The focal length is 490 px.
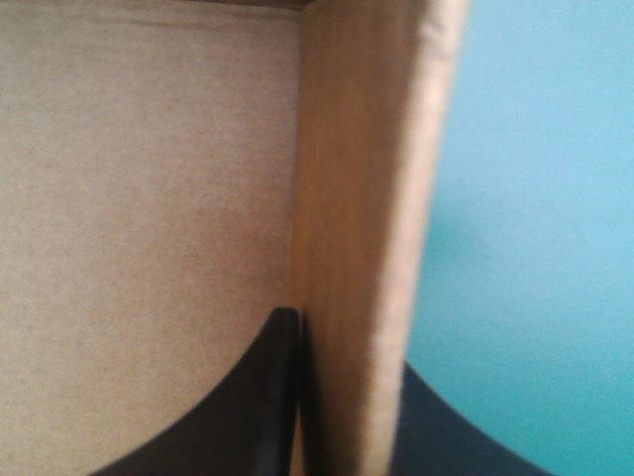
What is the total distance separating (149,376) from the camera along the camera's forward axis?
165 millimetres

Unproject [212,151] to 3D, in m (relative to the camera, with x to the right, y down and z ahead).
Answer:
(-0.031, -0.019, 0.148)

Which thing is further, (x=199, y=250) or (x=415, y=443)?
(x=199, y=250)

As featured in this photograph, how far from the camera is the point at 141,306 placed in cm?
15.9

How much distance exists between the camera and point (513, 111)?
146mm

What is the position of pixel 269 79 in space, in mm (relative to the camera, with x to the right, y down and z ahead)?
(-13, -39, 143)

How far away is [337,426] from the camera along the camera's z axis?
8.7cm

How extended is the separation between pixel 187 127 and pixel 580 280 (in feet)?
0.429

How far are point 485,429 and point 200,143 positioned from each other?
134 mm

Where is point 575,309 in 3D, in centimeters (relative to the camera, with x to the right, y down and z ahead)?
(8.3, 3.0, 15.8)

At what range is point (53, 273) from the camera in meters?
0.158

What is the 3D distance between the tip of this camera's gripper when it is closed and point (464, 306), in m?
0.060

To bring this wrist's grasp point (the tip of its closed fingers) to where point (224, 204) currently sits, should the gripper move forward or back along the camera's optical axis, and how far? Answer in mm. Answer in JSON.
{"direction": "forward", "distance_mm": 29}

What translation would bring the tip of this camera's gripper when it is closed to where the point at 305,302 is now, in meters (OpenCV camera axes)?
(-0.004, -0.009, 0.004)

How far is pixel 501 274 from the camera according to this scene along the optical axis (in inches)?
6.17

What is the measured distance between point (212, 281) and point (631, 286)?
0.133 m

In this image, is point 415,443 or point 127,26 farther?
point 127,26

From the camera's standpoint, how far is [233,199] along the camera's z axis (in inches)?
5.94

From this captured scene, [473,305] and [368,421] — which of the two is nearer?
[368,421]

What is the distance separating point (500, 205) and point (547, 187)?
0.048 ft

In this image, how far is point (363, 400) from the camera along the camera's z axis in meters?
0.074

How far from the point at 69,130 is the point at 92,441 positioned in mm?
107

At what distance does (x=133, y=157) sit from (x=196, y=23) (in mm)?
43

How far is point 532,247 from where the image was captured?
155 millimetres

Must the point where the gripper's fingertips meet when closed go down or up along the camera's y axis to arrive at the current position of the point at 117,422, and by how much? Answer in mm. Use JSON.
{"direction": "down", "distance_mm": 39}
